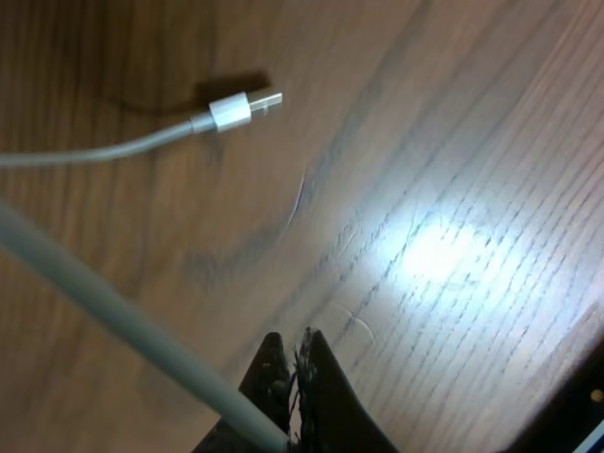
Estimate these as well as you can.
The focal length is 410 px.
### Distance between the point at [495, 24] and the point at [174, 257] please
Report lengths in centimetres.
Roughly 15.6 cm

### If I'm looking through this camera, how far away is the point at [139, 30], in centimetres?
Roughly 14.4 cm

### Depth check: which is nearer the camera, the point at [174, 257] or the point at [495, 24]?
The point at [495, 24]

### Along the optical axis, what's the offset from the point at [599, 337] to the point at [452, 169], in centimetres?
Roughly -3.5 cm

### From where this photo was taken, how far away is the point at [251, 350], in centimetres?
Roughly 19.5 cm

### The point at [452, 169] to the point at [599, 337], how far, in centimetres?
Roughly 12.0 cm

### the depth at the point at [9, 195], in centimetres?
Roughly 16.1 cm

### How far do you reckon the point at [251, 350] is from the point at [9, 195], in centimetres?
Roughly 12.4 cm

